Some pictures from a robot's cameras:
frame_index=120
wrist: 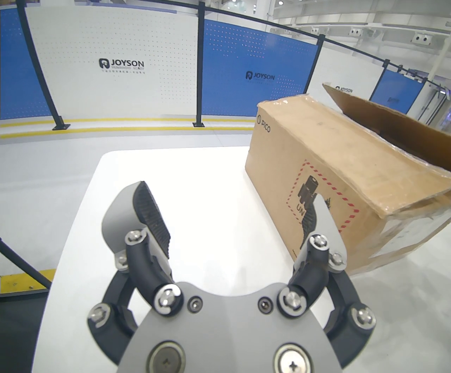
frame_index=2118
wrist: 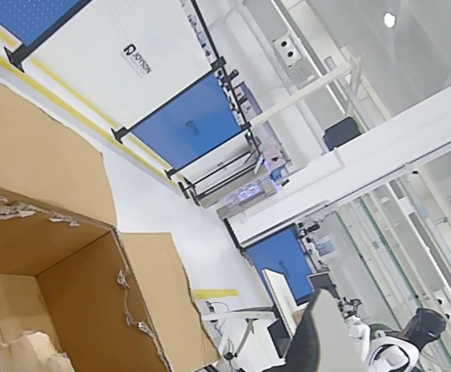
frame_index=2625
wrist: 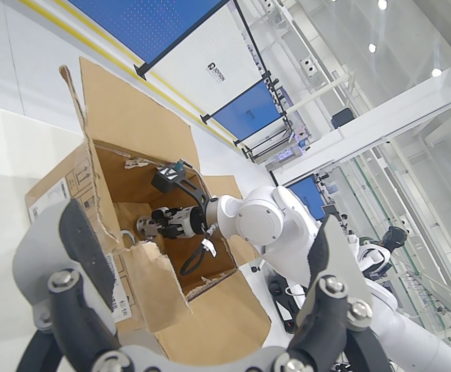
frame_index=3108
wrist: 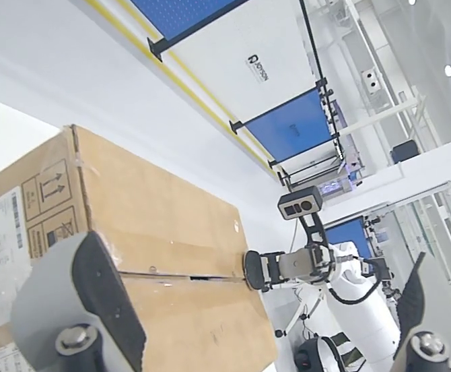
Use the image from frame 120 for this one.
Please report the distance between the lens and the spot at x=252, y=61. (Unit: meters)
Its depth is about 1.90 meters.

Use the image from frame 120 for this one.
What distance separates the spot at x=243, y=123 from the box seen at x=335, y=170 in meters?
Just about 2.43 meters.

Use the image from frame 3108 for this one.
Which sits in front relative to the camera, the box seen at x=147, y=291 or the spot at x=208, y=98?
Looks like the box seen at x=147, y=291.

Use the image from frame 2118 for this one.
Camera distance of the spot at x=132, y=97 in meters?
Looks like 3.51 meters.

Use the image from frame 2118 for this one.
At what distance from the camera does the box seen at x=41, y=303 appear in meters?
Estimated at 0.55 meters.

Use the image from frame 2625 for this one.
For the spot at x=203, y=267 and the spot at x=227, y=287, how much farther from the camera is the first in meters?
I'd say 0.08 meters.

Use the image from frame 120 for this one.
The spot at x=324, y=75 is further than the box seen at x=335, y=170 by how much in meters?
Around 2.03 meters, I think.

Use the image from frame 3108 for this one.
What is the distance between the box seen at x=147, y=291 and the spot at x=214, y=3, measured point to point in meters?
Approximately 2.55 meters.

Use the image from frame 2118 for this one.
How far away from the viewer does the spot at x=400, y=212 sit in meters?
8.15 meters, roughly.

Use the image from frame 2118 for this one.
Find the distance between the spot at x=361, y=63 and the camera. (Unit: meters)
The spot at x=361, y=63 sits about 7.85 meters away.

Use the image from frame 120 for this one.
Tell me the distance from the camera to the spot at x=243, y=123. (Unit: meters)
Approximately 2.44 meters.

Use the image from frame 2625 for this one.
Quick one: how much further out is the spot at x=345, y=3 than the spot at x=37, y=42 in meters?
I'd say 5.77 meters.

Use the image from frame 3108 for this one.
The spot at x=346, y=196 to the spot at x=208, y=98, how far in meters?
Best guess: 4.38 meters.

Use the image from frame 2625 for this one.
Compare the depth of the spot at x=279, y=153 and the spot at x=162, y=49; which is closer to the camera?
the spot at x=162, y=49

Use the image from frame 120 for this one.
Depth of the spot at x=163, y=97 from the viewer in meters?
That's 1.87 meters.

